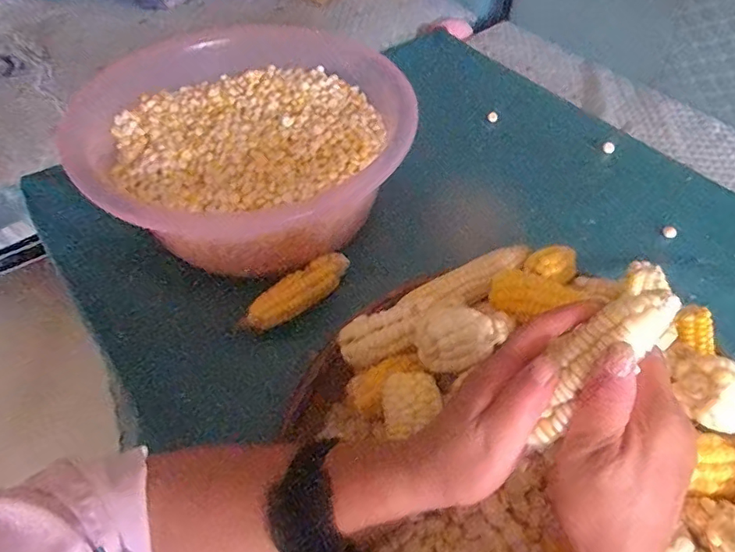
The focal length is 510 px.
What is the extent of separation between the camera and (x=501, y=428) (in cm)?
26.4

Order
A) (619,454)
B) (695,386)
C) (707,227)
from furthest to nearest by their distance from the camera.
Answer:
1. (707,227)
2. (695,386)
3. (619,454)

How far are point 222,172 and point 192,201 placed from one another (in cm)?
4.3

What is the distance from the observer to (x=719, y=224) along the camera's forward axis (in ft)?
1.914

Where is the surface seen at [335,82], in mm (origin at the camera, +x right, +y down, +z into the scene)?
(-38, -238, 607)

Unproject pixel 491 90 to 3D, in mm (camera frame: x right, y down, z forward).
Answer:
(188, -279, 725)

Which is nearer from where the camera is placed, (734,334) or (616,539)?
(616,539)

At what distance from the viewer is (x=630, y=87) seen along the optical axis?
124.0 centimetres

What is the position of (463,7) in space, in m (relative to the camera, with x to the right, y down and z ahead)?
(0.316, -0.885, 1.574)

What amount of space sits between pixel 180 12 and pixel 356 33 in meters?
0.503

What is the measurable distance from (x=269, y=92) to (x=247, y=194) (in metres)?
0.178

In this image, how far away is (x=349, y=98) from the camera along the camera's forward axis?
594 mm

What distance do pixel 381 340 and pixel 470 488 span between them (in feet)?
0.503

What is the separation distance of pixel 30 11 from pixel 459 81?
130.3 cm

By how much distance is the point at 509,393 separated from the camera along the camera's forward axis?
0.872ft

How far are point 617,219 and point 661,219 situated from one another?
5.1 cm

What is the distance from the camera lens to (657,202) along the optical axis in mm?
610

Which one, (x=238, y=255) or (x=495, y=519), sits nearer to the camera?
(x=495, y=519)

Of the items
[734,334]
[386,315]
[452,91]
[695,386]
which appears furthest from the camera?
[452,91]

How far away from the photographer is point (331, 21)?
4.748 feet

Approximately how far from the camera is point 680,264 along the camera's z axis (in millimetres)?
559

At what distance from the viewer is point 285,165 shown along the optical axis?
1.765ft

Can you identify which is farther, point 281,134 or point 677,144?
point 677,144
